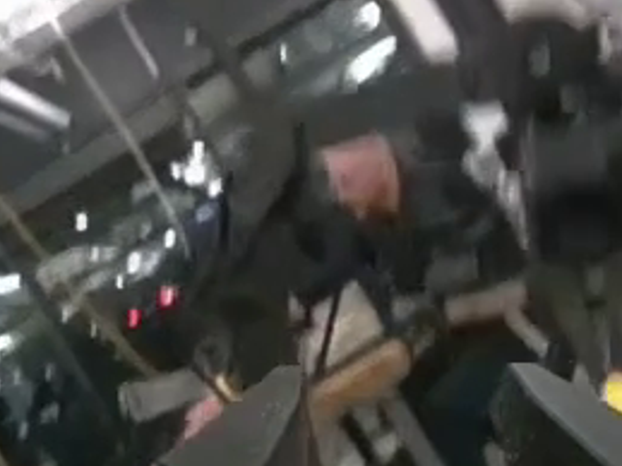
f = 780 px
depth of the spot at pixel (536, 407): 3.5 inches
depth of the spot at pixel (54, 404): 167.6 inches
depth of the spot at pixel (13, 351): 168.0 inches
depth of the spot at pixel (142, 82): 167.9 inches
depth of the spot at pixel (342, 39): 166.9 inches
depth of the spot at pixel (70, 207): 168.6 inches
